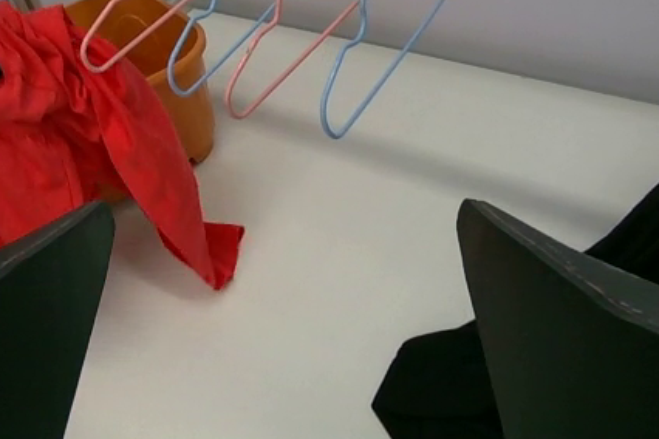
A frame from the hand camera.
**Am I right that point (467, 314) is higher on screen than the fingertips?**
No.

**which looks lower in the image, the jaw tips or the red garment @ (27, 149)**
In the image, the jaw tips appear lower than the red garment @ (27, 149).

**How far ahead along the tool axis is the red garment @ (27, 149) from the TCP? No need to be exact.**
In the pointing direction, the distance still to close between the jaws and the red garment is 219 millimeters.

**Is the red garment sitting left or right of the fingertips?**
The lateral correction needed for the red garment is to the left.

